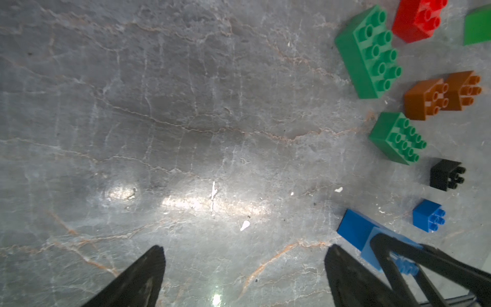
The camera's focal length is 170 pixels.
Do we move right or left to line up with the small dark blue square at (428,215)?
right
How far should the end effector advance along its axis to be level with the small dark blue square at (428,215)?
0.125 m
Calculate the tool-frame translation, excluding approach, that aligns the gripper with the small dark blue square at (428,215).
right 0.272 m; down 0.099 m
